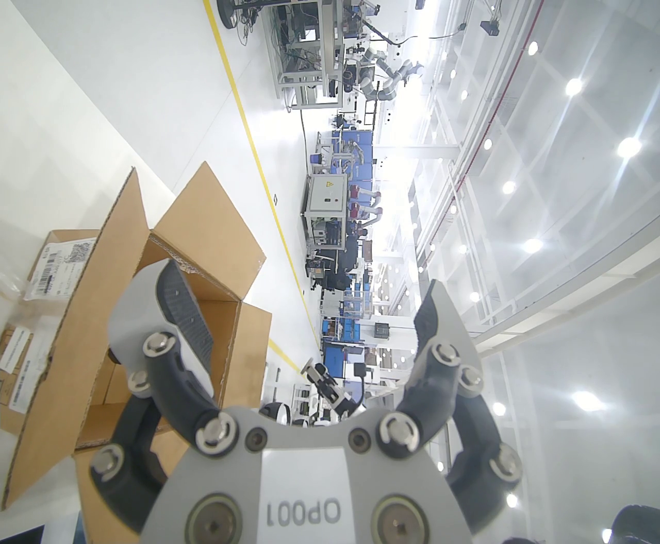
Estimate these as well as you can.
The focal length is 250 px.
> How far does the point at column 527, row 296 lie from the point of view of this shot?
431.8 centimetres
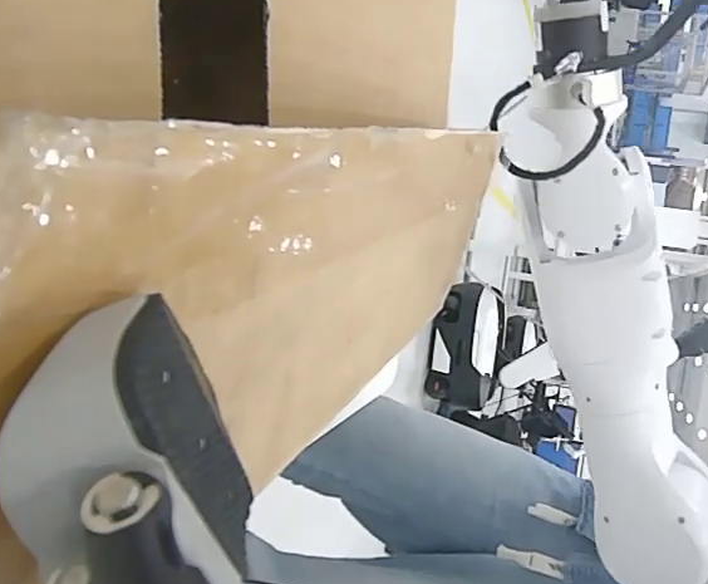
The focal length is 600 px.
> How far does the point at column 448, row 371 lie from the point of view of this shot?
326.7 centimetres
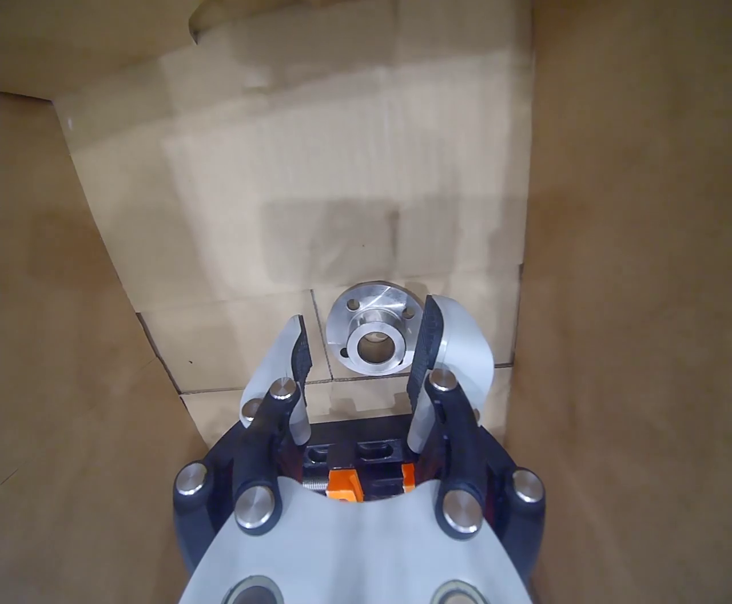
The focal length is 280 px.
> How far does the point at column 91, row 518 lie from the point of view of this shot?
12.8 centimetres
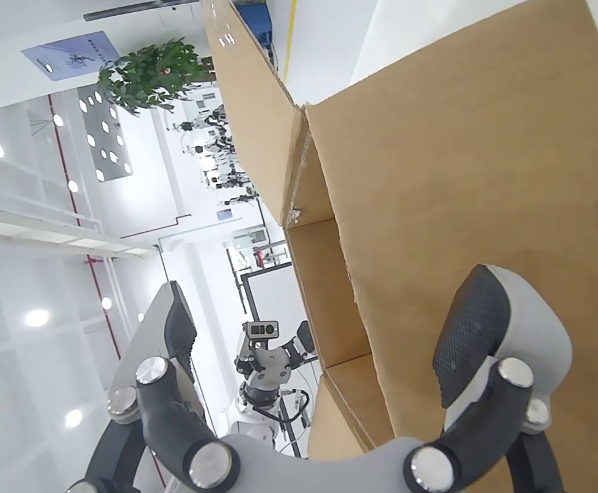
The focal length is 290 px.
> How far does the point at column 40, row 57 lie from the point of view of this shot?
246.2 centimetres
